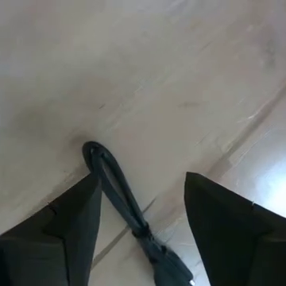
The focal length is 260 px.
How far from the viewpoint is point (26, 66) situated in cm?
11.0

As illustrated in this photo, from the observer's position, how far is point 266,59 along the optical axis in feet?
0.53

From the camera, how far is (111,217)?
137 mm

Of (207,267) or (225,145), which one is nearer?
(207,267)

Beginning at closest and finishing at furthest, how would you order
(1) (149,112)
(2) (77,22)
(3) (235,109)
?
(2) (77,22)
(1) (149,112)
(3) (235,109)

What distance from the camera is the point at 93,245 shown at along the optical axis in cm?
9.0

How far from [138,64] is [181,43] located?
2.7cm

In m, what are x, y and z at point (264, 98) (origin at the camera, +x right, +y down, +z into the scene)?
(0.075, -0.028, 0.166)

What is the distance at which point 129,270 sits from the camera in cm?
14.6

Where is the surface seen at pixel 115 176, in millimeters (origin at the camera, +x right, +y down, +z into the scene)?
(-14, 17, 131)

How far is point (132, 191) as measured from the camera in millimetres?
140

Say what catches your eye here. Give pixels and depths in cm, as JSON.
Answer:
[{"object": "black stick", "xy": [123, 199], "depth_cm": 13.3}]

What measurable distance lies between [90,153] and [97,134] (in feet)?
0.03

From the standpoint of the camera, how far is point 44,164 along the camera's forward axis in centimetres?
11.9

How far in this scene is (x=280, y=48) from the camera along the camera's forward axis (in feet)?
0.54

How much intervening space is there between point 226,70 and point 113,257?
0.12m

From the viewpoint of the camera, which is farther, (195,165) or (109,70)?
(195,165)

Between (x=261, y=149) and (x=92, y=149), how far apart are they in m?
0.11
